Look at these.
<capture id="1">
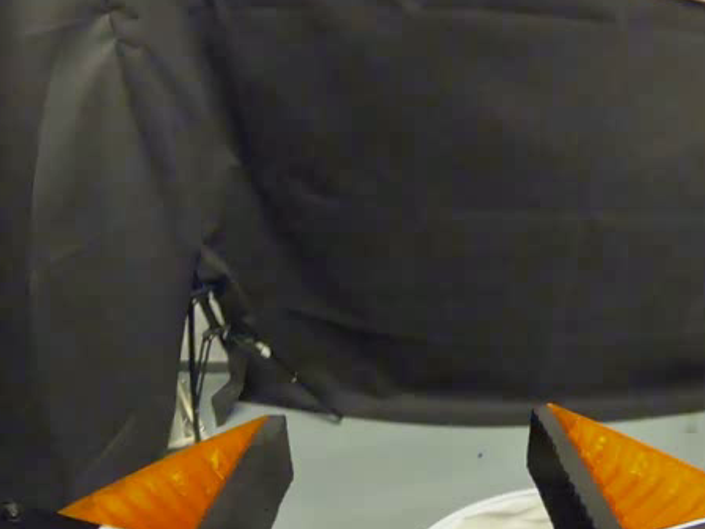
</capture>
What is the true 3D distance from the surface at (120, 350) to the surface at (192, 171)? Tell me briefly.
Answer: Straight line: 405 mm.
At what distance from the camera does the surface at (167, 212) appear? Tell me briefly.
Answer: The depth is 911 mm.
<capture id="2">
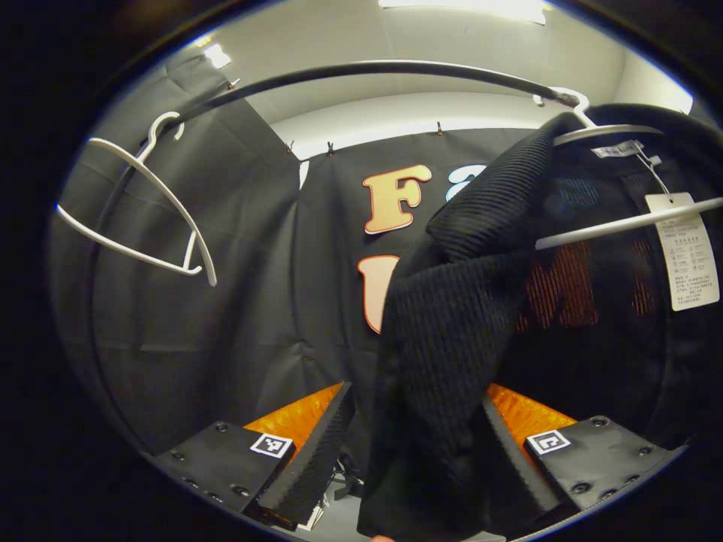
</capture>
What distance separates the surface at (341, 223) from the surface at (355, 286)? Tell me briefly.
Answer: I get 305 mm.
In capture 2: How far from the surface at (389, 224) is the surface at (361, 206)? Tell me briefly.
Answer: ~167 mm
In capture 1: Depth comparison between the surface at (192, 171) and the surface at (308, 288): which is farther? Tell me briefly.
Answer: That would be the surface at (308, 288).
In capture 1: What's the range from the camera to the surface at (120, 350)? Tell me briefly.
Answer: I'd estimate 848 mm.
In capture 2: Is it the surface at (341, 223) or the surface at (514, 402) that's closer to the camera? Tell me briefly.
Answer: That's the surface at (514, 402).
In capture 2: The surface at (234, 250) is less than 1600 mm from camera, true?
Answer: Yes
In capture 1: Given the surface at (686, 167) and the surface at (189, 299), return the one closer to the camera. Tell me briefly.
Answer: The surface at (686, 167) is closer to the camera.
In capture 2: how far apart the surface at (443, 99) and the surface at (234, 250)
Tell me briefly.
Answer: Straight line: 1887 mm.
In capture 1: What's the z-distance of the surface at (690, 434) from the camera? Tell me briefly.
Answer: It's 985 mm away.
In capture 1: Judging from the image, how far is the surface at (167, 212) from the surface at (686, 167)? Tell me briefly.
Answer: They're about 975 mm apart.
